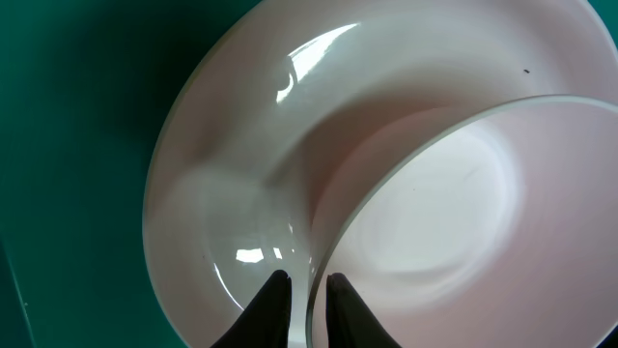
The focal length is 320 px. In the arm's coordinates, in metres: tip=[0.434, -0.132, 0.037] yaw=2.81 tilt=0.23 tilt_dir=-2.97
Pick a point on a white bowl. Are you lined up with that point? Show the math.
White bowl: pixel (324, 68)
Where the gripper would land: (291, 232)
Gap right in the image ≈ 0.012 m
Gap up in the image ≈ 0.062 m
Image right, in the arm's axes = (cos(yaw), sin(yaw)) = (cos(2.81), sin(2.81)) = (-0.946, 0.326)
Image up, in the arm's axes = (-sin(yaw), cos(yaw)) = (-0.326, -0.946)
Move = gap right * image right + gap up * image up = 0.012 * (-0.946, 0.326) + 0.062 * (-0.326, -0.946) = (-0.032, -0.055) m
Goal = tip + move = (0.434, -0.132) + (-0.032, -0.055) = (0.402, -0.187) m
Length of the move = sqrt((-0.032)^2 + (-0.055)^2) = 0.064 m
Lined up (within 0.02 m)? 0.064 >= 0.02, so no
